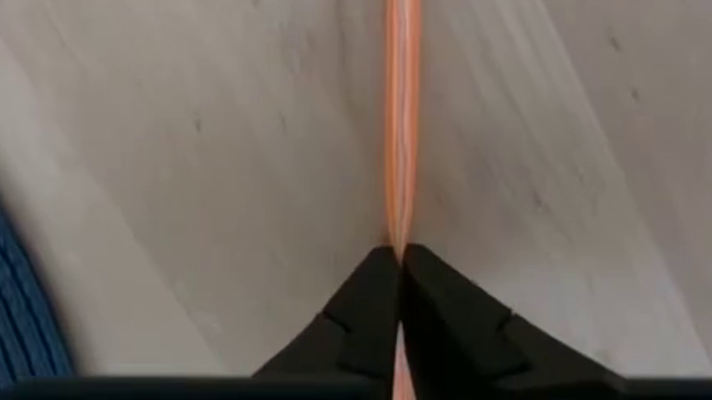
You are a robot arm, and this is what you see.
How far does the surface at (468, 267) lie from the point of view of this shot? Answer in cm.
8.9
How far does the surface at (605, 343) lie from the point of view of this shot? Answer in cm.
9.5
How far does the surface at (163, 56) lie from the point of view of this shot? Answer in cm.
7.4
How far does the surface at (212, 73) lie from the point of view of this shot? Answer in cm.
7.5
